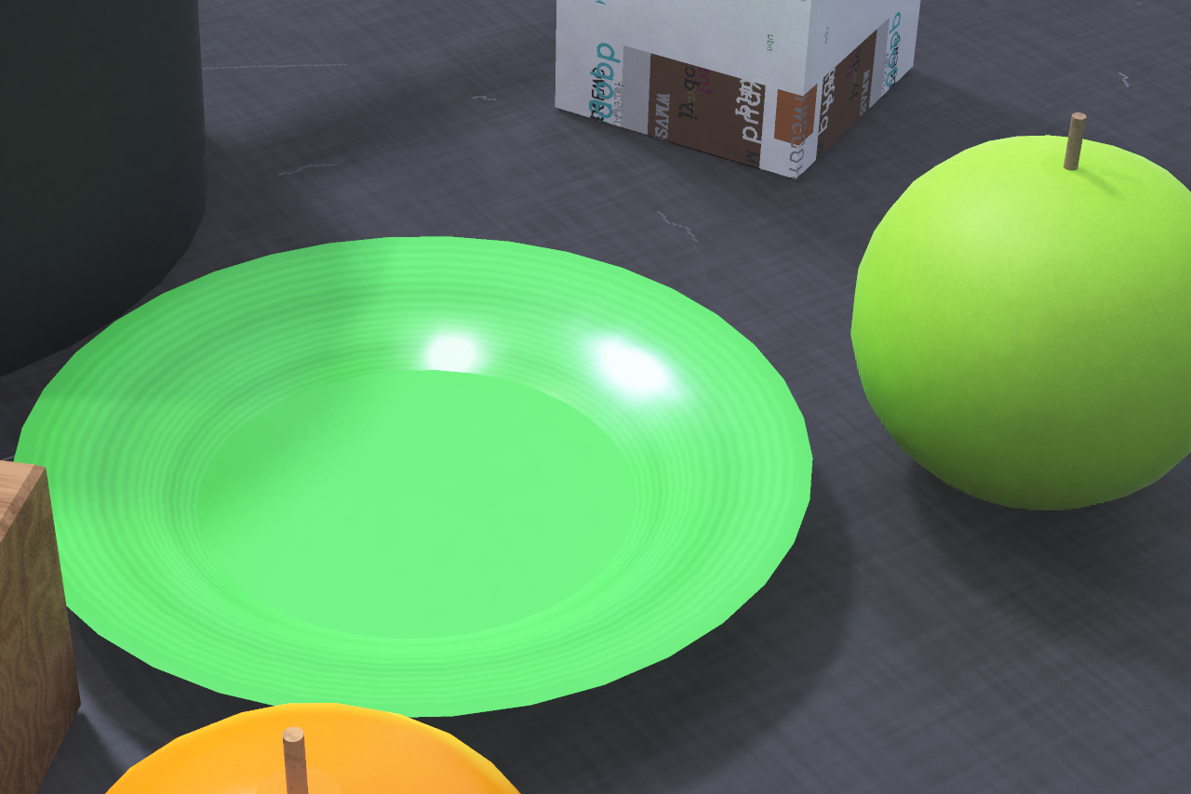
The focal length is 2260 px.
Input: Distance of the plate at (417, 475) from the lens?
A) 42.1 cm
B) 11.1 cm
C) 21.6 cm
Output: A
Input: how far between the plate at (417, 475) and the spot at pixel (178, 517)
A) 4.5 cm
B) 2.5 cm
Output: A
Input: Measure how far the spot at pixel (209, 122) and the spot at pixel (287, 59) are from each other.
A) 1.9 cm
B) 3.7 cm
Output: B
Input: What is the distance between the camera and the spot at pixel (94, 114)?
A) 43.9 cm
B) 90.8 cm
Output: A
Input: What's the z-distance of the spot at pixel (287, 59) from the camera?
A) 86.9 cm
B) 56.5 cm
Output: B
Input: Which one is deeper in the image, the spot at pixel (178, 517) or the spot at pixel (1089, 75)?
A) the spot at pixel (1089, 75)
B) the spot at pixel (178, 517)
Output: A
